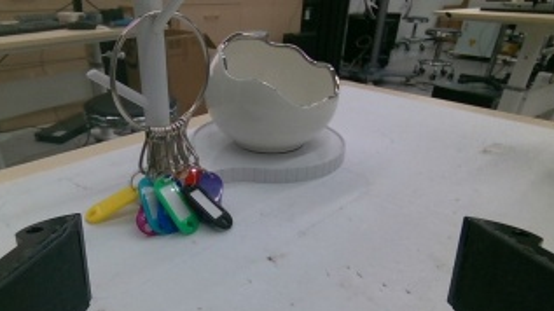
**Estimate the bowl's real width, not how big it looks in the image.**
roughly 0.121 m

